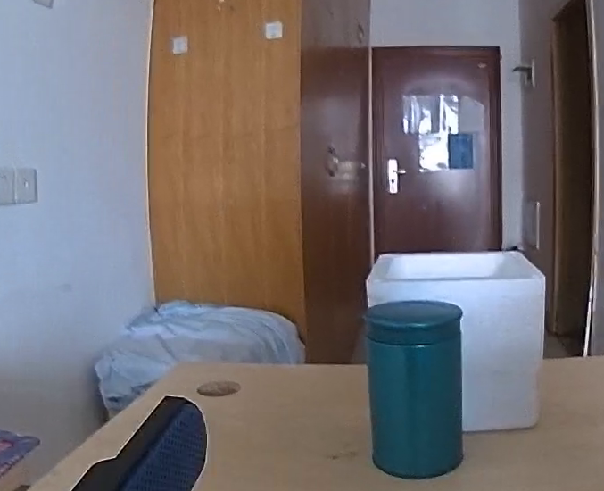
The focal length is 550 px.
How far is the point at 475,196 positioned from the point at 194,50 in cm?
287.1

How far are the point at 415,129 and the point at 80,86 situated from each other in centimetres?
311.1

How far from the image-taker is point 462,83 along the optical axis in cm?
406.1

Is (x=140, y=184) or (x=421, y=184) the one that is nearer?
(x=140, y=184)

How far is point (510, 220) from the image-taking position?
409.6 centimetres

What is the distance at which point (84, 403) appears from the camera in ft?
4.994

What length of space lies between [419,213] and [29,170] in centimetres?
335.0

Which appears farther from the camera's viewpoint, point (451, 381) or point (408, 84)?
point (408, 84)

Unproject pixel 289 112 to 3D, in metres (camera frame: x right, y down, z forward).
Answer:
(-0.053, -0.450, 1.855)

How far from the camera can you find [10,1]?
3.809ft

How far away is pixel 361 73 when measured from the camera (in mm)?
3592

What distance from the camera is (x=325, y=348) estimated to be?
230.0 centimetres

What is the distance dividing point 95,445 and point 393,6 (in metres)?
4.260

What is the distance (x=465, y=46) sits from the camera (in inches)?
158.35

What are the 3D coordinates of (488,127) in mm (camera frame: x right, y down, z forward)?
(1436, -936, 4053)

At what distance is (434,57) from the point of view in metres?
4.086

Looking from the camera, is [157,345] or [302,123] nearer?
[157,345]
